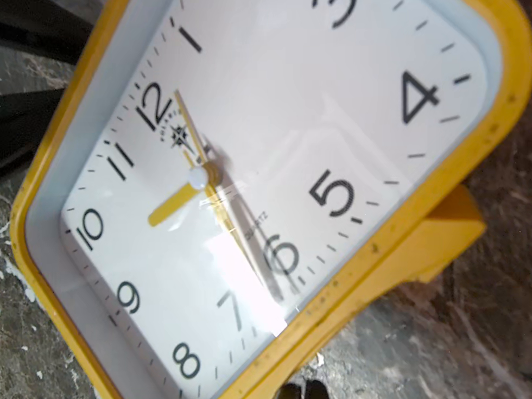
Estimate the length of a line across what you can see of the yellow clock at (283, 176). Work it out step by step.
Real span ≈ 11.0 cm
Edges: (73, 80), (456, 256)
Apparent span = √((456 - 73)² + (256 - 80)²) = 422 px
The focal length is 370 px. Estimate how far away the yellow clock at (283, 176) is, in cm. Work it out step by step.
Depth = focal length · real span / apparent span = 370 · 11.0 / 422 = 9.6 cm
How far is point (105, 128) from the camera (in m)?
0.115
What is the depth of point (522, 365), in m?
0.105
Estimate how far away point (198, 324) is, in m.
0.107
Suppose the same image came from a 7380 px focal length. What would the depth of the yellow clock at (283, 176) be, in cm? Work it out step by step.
Depth = focal length · real span / apparent span = 7380 · 11.0 / 422 = 192.4 cm
